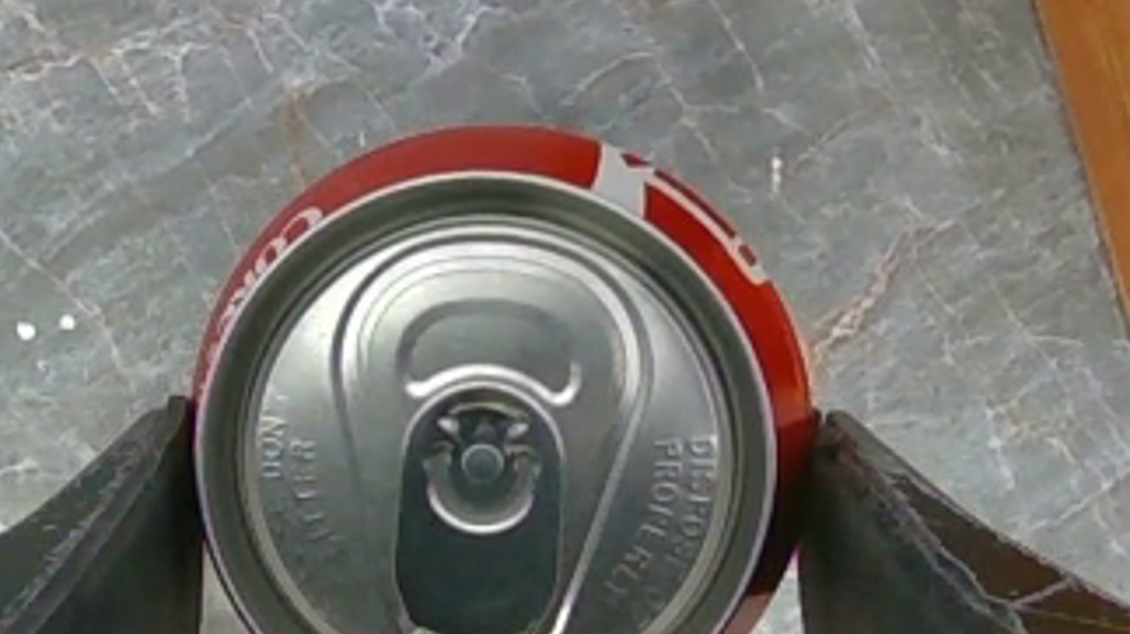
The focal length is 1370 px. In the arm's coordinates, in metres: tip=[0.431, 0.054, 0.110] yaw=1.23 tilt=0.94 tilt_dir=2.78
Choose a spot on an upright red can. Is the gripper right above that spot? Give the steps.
Upright red can: pixel (488, 478)
Where the gripper would land: (511, 460)
Gap right in the image ~ -0.002 m
Gap up in the image ~ -0.001 m
Image right, in the arm's axes = (cos(yaw), sin(yaw)) = (cos(1.23), sin(1.23)) = (0.334, 0.942)
Image up, in the arm's axes = (-sin(yaw), cos(yaw)) = (-0.942, 0.334)
Move = gap right * image right + gap up * image up = -0.002 * (0.334, 0.942) + (-0.001) * (-0.942, 0.334) = (0.000, -0.002) m
Target = tip + move = (0.431, 0.054) + (0.000, -0.002) = (0.431, 0.052) m
Distance to move = sqrt(0.000**2 + (-0.002)**2) = 0.002 m
Lined up (within 0.02 m)? 0.002 < 0.02, so yes
